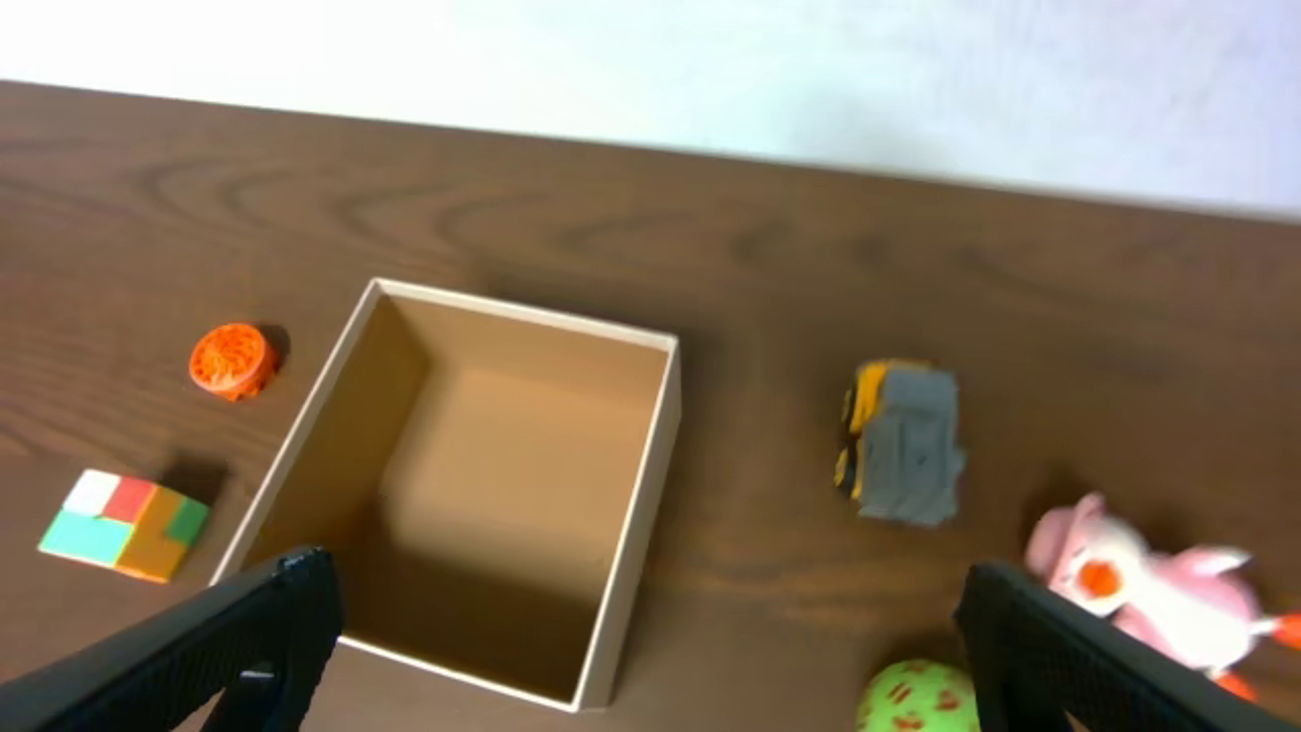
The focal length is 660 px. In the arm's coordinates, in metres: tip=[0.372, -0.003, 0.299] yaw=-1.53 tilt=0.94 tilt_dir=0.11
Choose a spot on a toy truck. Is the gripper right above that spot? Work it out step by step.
Toy truck: at (901, 460)
Going straight down, the gripper lands at: (697, 699)
Gap right in the image ≈ 0.113 m
Gap up in the image ≈ 0.111 m
Image right, in the arm's axes = (cos(yaw), sin(yaw)) = (cos(-1.53), sin(-1.53)) = (0.041, -0.999)
Image up, in the arm's axes = (-sin(yaw), cos(yaw)) = (0.999, 0.041)
Move = gap right × image right + gap up × image up = 0.113 × (0.041, -0.999) + 0.111 × (0.999, 0.041) = (0.116, -0.108) m
New position = tip + move = (0.372, -0.003) + (0.116, -0.108) = (0.488, -0.111) m
Distance to move = √(0.116² + (-0.108)²) = 0.158 m
Lined up (within 0.02 m)? 0.158 ≥ 0.02, so no
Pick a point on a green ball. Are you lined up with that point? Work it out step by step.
Green ball: at (919, 698)
Going straight down, the gripper lands at: (697, 699)
Gap right in the image ≈ 0.104 m
Gap up in the image ≈ -0.001 m
Image right, in the arm's axes = (cos(yaw), sin(yaw)) = (cos(-1.53), sin(-1.53)) = (0.041, -0.999)
Image up, in the arm's axes = (-sin(yaw), cos(yaw)) = (0.999, 0.041)
Move = gap right × image right + gap up × image up = 0.104 × (0.041, -0.999) + (-0.001) × (0.999, 0.041) = (0.003, -0.104) m
New position = tip + move = (0.372, -0.003) + (0.003, -0.104) = (0.375, -0.107) m
Distance to move = √(0.003² + (-0.104)²) = 0.104 m
Lined up (within 0.02 m)? 0.104 ≥ 0.02, so no
